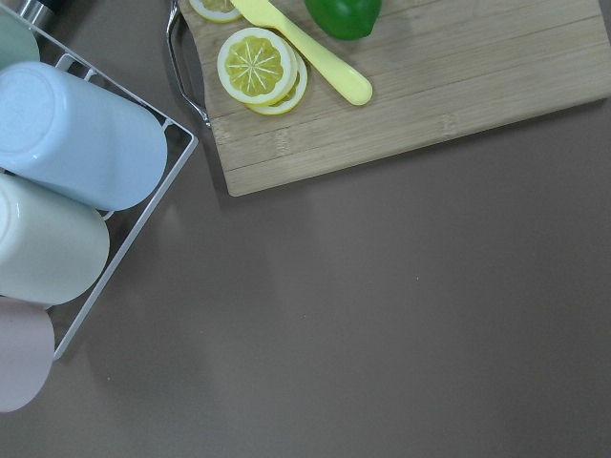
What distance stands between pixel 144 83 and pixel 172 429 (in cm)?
29.8

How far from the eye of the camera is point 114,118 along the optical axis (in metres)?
0.254

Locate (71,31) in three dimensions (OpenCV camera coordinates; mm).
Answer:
(-202, -173, 381)

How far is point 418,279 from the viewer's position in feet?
1.234

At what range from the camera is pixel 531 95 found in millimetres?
358

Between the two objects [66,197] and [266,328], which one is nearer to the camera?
[66,197]

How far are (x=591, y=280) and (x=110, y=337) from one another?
0.412 metres

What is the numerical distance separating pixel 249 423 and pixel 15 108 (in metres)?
0.292

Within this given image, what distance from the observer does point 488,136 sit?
0.374 meters

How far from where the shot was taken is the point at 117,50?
380mm

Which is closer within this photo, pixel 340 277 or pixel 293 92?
pixel 293 92

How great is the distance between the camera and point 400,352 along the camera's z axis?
0.377m

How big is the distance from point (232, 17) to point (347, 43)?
0.312 ft

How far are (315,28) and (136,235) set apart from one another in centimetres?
22.8

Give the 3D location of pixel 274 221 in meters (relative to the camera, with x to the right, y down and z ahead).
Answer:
(-0.027, -0.008, 0.379)

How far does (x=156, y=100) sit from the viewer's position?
1.245 feet

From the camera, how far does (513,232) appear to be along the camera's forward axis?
0.374 metres

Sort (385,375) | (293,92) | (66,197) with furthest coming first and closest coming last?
1. (385,375)
2. (293,92)
3. (66,197)

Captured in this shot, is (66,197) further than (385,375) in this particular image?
No

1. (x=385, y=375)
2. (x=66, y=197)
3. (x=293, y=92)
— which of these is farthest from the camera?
(x=385, y=375)

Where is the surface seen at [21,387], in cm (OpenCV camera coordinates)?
(-17.4, 9.6, 27.1)

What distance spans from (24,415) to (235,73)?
1.127ft

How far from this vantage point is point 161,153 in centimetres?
29.0
